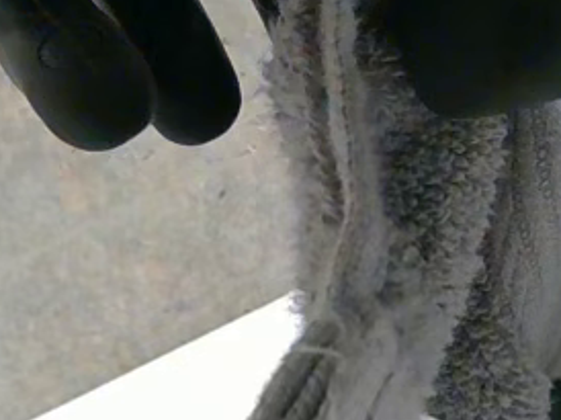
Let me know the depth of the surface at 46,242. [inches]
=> Approx. 24.8 inches.
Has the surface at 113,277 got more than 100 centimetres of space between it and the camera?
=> No.
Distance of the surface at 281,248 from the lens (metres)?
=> Approx. 0.674 metres.
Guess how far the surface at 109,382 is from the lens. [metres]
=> Approx. 0.649 metres.
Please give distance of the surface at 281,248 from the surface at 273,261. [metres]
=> Approx. 0.012 metres.
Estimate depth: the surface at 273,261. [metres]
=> Approx. 0.673 metres.
